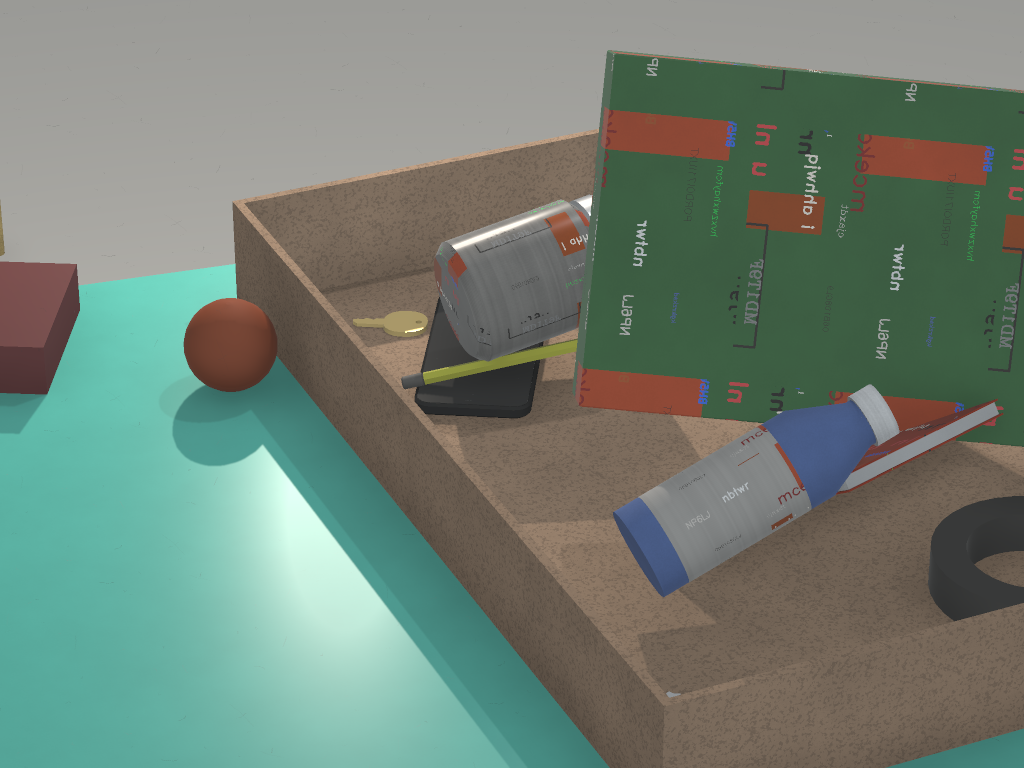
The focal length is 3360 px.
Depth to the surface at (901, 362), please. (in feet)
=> 6.0
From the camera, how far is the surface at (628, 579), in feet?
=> 6.1
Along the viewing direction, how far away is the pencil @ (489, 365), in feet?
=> 6.6
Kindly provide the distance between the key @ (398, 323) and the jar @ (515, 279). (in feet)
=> 0.5
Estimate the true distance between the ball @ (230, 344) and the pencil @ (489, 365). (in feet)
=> 0.5
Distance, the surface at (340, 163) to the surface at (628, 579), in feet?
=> 6.9
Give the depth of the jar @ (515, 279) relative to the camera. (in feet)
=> 6.5
